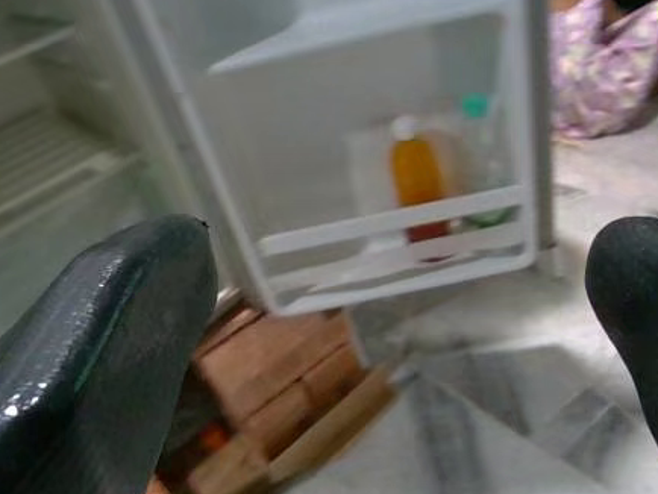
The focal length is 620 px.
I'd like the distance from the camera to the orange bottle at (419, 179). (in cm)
The orange bottle at (419, 179) sits about 72.9 cm away.
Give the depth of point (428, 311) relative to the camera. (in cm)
The camera is 109.9 cm from point (428, 311).
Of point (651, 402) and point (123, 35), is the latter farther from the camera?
yes
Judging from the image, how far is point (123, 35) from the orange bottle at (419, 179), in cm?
About 35.5 cm.
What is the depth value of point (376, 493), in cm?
Around 88.0 cm.
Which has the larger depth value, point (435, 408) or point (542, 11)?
I'd go with point (435, 408).
